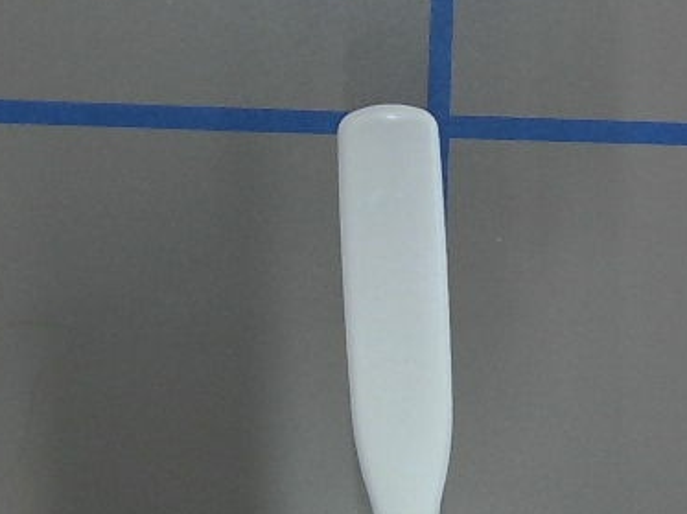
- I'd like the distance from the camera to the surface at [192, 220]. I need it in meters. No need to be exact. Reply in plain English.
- Depth: 0.37 metres.
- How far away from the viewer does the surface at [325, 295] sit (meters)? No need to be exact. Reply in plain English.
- Around 0.37 metres.
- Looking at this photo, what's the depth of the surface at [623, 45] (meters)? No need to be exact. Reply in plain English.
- Roughly 0.36 metres.
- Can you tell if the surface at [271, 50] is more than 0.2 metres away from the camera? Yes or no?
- yes
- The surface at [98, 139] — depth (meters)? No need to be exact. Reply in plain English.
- Maybe 0.37 metres.
